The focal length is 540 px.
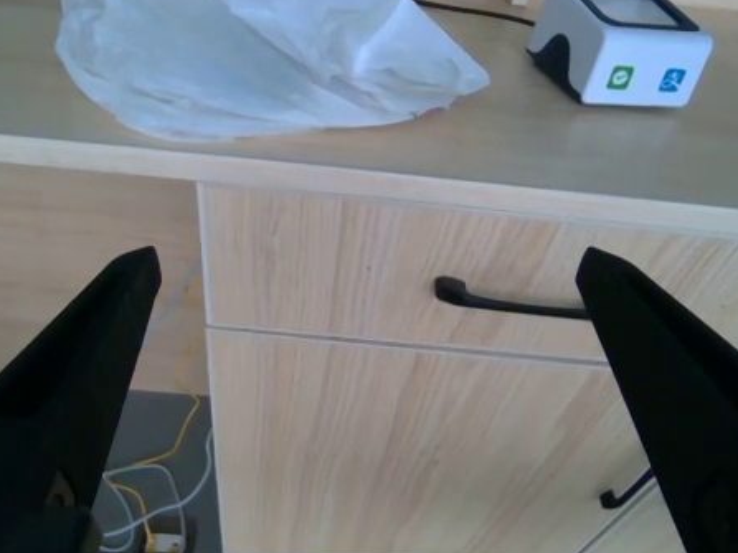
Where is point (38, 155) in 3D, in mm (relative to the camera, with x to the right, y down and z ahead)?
(-184, -67, 290)

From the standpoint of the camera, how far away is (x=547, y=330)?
39.9 cm

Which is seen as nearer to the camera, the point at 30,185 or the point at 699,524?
the point at 699,524

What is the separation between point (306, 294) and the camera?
1.215ft

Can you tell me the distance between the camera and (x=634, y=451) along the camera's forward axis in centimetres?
51.8

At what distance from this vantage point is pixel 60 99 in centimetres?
32.9

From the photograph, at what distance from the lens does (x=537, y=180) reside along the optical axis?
326mm

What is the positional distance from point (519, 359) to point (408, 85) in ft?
0.762

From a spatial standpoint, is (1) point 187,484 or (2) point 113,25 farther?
(1) point 187,484

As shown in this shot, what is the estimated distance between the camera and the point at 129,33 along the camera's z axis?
28.1 cm

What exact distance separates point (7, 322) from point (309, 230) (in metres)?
1.043

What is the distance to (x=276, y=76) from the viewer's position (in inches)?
11.41

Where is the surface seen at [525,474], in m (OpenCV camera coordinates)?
(0.155, 0.197, 0.545)

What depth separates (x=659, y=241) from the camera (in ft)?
1.131

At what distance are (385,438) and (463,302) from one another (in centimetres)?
19.6

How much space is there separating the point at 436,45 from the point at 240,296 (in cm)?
20.2

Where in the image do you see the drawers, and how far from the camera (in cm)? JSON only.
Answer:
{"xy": [466, 410], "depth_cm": 46.8}

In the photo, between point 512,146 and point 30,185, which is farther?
point 30,185
